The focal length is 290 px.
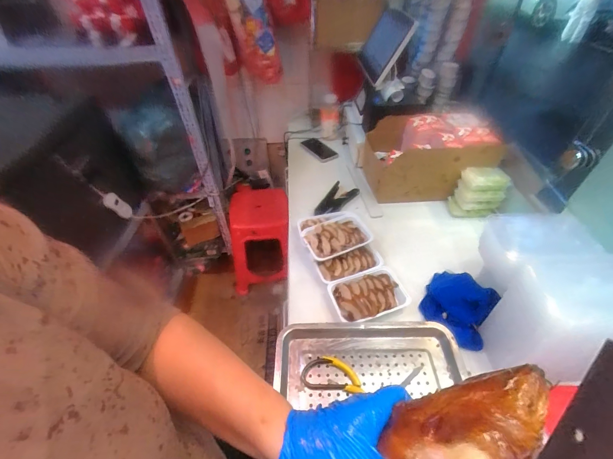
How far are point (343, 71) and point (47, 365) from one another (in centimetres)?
123.2

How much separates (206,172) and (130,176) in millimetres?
310

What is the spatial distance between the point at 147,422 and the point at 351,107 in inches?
42.47

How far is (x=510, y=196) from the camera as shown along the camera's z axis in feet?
2.58

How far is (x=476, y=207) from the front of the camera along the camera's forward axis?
2.671ft

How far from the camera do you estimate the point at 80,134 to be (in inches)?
45.08

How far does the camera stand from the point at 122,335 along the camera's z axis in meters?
0.26

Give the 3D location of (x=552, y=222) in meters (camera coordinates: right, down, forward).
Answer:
(0.471, -0.014, 0.557)

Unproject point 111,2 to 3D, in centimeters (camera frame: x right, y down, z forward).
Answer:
(-59.4, -69.4, 88.8)

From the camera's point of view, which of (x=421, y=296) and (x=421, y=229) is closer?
(x=421, y=296)

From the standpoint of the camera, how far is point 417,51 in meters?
0.95

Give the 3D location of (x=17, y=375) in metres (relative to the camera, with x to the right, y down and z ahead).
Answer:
(-0.161, 0.081, 0.162)

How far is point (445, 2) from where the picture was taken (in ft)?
2.78

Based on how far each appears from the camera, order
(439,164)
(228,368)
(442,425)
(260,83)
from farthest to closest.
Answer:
(260,83) > (439,164) > (228,368) > (442,425)

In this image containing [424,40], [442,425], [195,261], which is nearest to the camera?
[442,425]

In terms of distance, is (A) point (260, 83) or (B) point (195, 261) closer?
(A) point (260, 83)

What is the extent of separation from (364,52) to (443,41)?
25.5 cm

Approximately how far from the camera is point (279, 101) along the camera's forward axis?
1375 millimetres

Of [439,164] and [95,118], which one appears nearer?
[439,164]

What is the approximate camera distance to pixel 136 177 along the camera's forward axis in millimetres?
1248

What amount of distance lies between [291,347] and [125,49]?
44.94 inches

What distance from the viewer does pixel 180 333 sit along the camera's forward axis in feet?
1.03

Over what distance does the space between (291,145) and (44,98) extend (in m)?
0.94
